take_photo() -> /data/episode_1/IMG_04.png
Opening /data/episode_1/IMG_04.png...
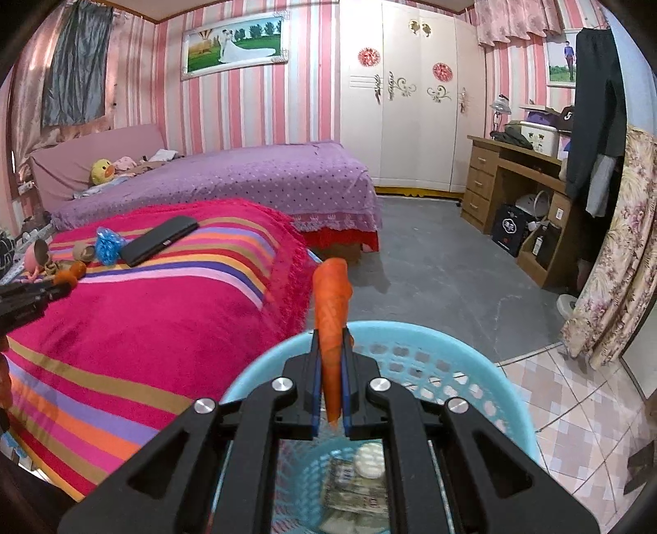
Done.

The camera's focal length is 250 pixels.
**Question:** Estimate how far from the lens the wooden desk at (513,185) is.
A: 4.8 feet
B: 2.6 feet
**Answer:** A: 4.8 feet

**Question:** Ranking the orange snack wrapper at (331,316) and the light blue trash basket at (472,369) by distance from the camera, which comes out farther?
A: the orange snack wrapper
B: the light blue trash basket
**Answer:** B: the light blue trash basket

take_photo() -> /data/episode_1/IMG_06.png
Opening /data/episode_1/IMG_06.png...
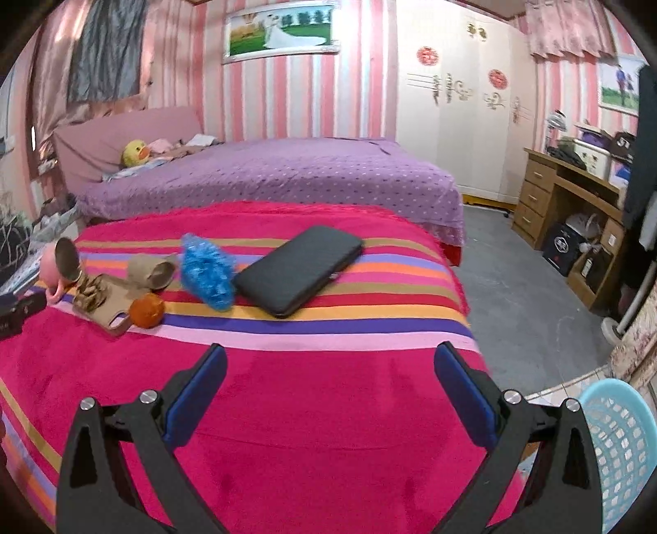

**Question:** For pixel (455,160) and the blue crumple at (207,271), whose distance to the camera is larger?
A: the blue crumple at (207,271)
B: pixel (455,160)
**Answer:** B: pixel (455,160)

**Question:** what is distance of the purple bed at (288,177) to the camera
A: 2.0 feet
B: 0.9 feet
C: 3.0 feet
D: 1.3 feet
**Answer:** C: 3.0 feet

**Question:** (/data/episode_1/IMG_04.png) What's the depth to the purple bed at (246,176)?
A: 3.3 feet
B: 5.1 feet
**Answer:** A: 3.3 feet

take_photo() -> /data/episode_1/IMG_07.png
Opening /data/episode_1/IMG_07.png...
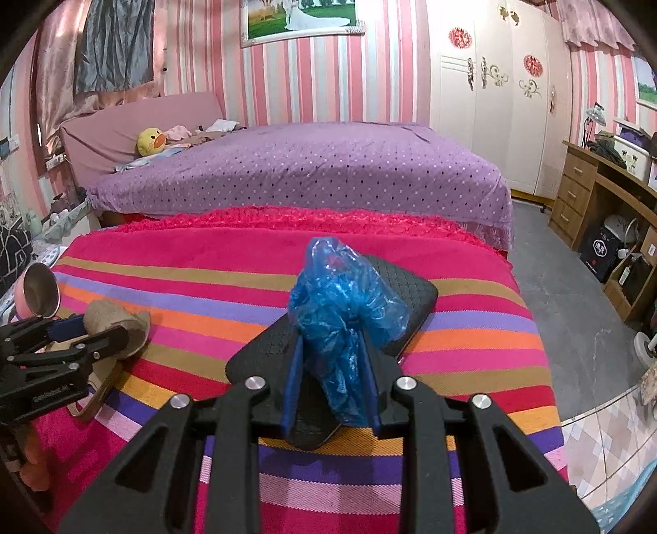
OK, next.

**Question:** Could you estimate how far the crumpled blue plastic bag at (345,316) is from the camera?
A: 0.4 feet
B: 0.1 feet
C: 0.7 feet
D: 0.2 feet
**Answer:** A: 0.4 feet

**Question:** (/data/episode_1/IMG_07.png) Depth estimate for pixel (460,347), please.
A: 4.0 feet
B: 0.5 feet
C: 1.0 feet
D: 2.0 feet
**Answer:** B: 0.5 feet

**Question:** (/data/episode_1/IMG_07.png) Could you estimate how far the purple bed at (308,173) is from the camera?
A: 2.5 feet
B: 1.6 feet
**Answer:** A: 2.5 feet

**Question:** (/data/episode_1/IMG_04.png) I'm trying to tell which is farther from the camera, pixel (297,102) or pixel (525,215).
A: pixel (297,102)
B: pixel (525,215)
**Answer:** A: pixel (297,102)

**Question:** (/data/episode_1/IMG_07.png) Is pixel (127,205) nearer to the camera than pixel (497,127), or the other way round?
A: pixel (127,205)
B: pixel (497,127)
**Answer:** A: pixel (127,205)

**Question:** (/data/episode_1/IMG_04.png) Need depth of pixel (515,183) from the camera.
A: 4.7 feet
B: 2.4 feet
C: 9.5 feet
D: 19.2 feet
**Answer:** A: 4.7 feet

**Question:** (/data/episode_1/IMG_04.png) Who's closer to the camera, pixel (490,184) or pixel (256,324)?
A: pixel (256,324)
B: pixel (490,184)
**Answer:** A: pixel (256,324)

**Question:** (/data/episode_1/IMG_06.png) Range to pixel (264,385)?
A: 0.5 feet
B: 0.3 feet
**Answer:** A: 0.5 feet

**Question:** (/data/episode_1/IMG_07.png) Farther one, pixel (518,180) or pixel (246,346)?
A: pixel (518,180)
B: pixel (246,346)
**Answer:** A: pixel (518,180)

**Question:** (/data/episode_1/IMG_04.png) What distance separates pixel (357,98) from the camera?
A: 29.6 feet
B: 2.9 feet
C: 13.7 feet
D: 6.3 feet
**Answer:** D: 6.3 feet

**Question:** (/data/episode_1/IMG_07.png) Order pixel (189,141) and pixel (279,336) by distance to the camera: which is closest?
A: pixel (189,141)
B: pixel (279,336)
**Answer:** B: pixel (279,336)

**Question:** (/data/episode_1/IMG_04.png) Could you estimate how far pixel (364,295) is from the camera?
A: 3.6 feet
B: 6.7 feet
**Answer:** A: 3.6 feet

